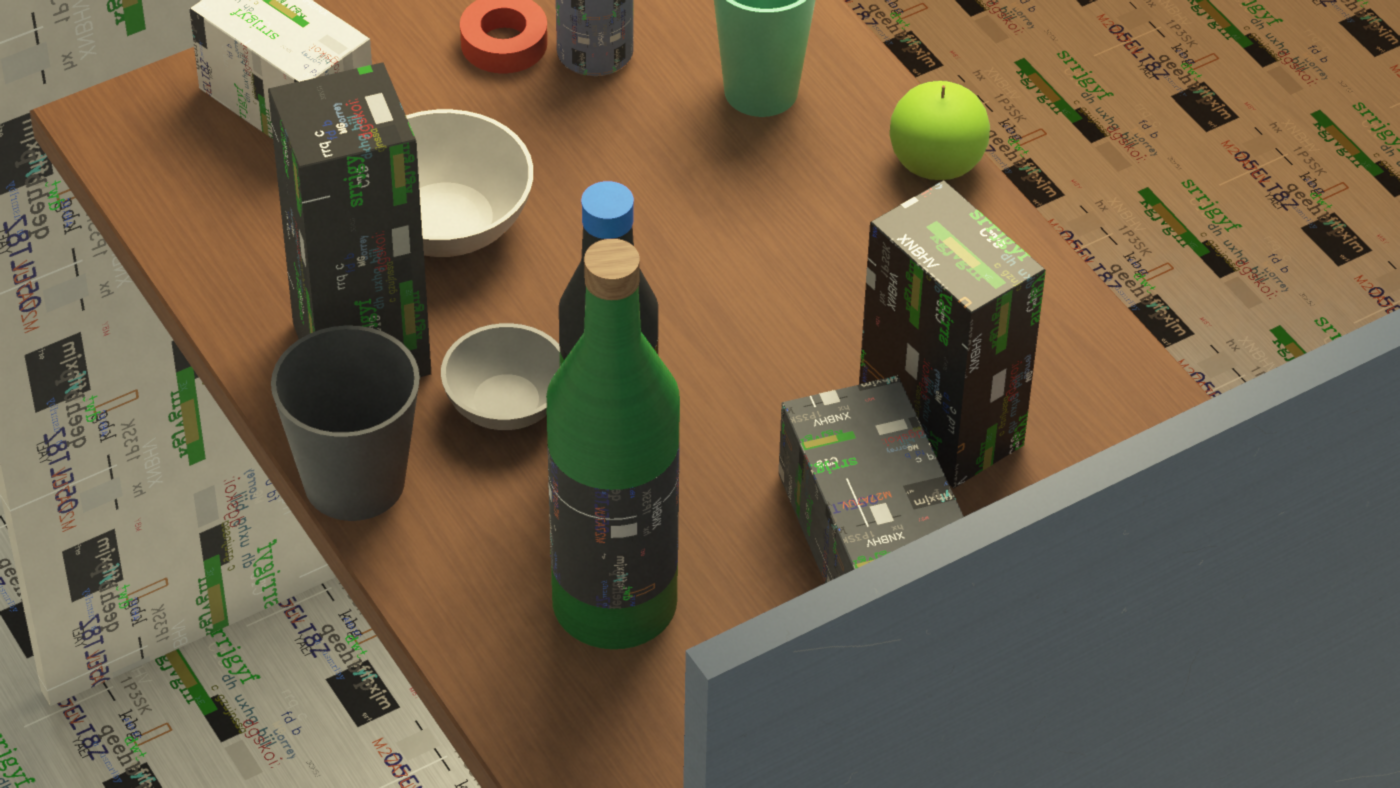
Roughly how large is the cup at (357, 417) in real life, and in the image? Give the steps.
Actual size ≈ 11.7 cm
Edge pixels: (327, 328), (388, 508)
Size in the image = √((388 - 327)² + (508 - 328)²) = 190 px
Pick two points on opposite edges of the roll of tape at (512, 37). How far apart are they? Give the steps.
Actual size ≈ 5.8 cm
Edge pixels: (461, 37), (546, 37)
Size in the image = 546 - 461 = 85 px
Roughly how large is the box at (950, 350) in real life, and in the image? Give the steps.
Actual size ≈ 17.8 cm
Edge pixels: (942, 470), (961, 196)
Size in the image = √((961 - 942)² + (470 - 196)²) = 275 px
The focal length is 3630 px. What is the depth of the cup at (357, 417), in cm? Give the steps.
Depth = focal length × actual size / size in the image = 3630 × 11.7 / 190 = 223.5 cm
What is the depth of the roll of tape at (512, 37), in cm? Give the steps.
Depth = focal length × actual size / size in the image = 3630 × 5.8 / 85 = 247.7 cm
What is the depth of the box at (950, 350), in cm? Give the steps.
Depth = focal length × actual size / size in the image = 3630 × 17.8 / 275 = 235.0 cm
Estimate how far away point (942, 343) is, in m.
2.183
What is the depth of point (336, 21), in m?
2.423
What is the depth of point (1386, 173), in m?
3.756
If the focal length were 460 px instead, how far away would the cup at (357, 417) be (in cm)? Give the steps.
Depth = focal length × actual size / size in the image = 460 × 11.7 / 190 = 28.3 cm
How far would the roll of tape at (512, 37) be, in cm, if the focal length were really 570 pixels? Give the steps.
Depth = focal length × actual size / size in the image = 570 × 5.8 / 85 = 38.9 cm
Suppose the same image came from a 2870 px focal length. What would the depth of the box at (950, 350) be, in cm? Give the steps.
Depth = focal length × actual size / size in the image = 2870 × 17.8 / 275 = 185.8 cm
